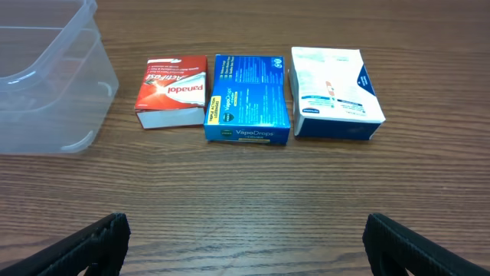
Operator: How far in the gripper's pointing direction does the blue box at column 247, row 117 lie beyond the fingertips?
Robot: 152 millimetres
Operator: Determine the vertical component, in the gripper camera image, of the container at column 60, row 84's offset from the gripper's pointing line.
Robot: up 27 millimetres
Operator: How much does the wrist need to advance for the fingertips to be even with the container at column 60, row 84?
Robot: 124 millimetres
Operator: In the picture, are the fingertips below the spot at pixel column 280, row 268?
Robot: no
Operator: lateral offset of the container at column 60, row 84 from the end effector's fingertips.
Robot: left 148 millimetres
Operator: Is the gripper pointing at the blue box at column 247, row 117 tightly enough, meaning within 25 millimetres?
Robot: yes
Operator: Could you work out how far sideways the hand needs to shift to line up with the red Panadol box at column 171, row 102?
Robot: left 73 millimetres
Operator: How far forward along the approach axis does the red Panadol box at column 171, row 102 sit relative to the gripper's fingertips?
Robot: 170 millimetres
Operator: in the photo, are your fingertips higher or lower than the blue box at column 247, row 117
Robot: lower
